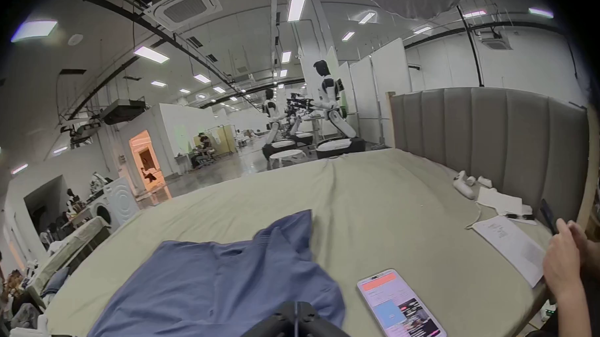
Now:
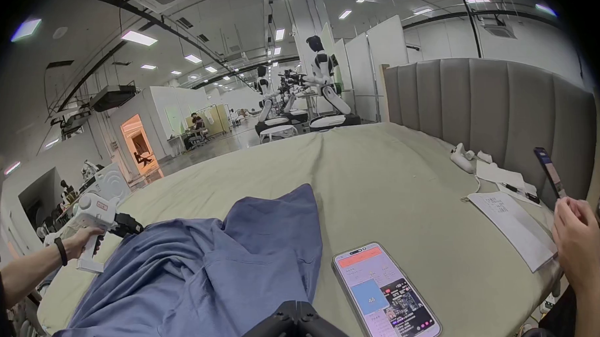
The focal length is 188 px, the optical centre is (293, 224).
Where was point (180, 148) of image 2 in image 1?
[187, 167]
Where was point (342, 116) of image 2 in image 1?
[348, 140]
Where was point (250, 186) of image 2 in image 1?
[271, 213]
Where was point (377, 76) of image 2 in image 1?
[381, 99]
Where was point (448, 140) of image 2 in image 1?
[451, 166]
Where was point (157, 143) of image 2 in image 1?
[164, 160]
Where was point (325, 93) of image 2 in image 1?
[331, 117]
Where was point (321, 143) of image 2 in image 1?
[333, 172]
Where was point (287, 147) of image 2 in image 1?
[300, 175]
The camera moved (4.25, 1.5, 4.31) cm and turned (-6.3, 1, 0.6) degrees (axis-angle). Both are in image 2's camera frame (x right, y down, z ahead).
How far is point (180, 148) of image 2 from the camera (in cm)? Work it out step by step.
Match in image 1: (187, 167)
Lens distortion: too large to triangulate
Estimated depth: about 608.5 cm
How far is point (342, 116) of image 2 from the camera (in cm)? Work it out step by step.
Match in image 1: (348, 140)
Lens distortion: too large to triangulate
Estimated depth: about 223.3 cm
